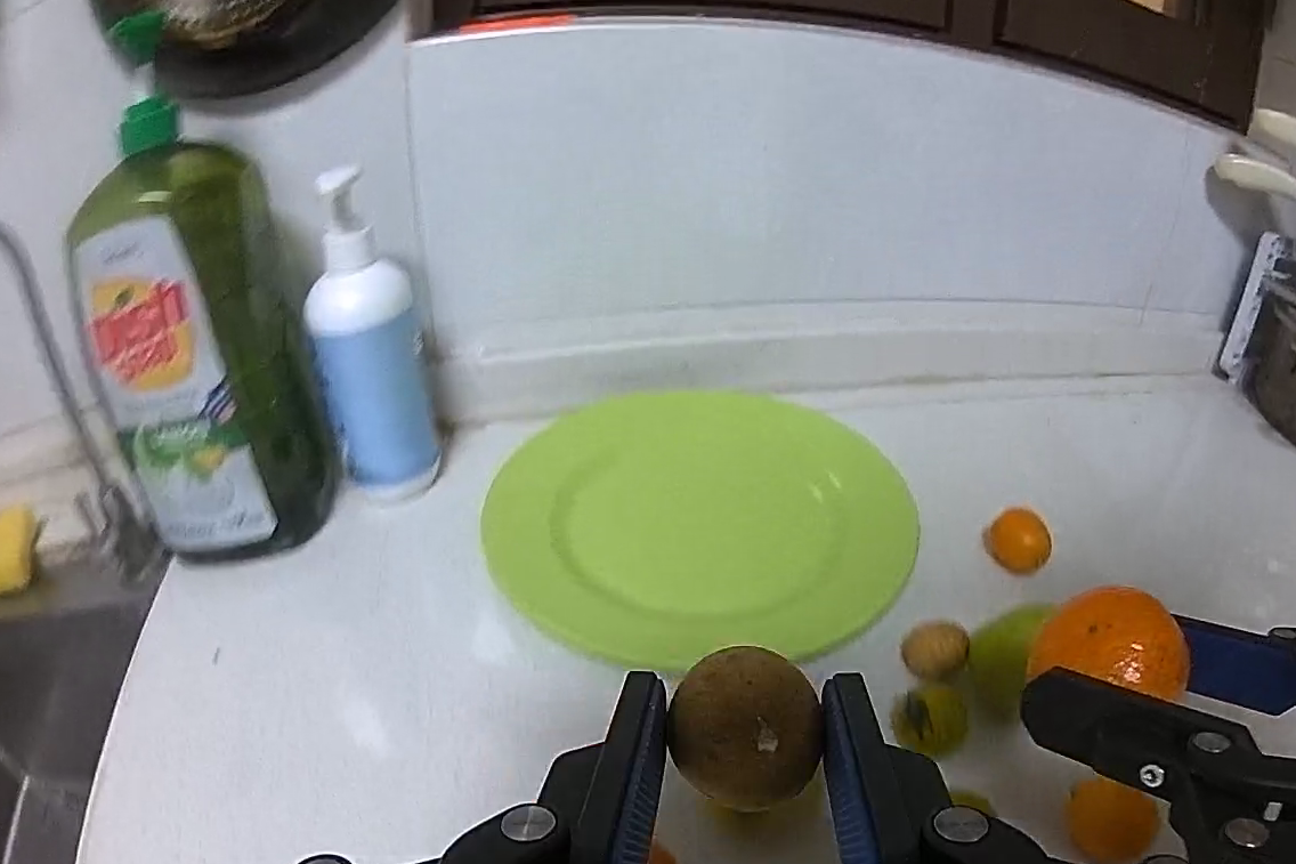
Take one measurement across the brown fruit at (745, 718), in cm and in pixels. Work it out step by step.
Actual size: about 2.8 cm
Opposite edges: (745, 646), (745, 812)
Size in the image = 812 - 646 = 166 px
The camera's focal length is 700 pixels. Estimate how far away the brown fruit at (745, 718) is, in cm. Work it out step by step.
Distance = focal length * actual size / size in the image = 700 * 2.8 / 166 = 11.8 cm
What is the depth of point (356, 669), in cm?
27.5
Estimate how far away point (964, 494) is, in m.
0.404
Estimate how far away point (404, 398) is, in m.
0.335
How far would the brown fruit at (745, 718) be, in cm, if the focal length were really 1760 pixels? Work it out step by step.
Distance = focal length * actual size / size in the image = 1760 * 2.8 / 166 = 29.7 cm
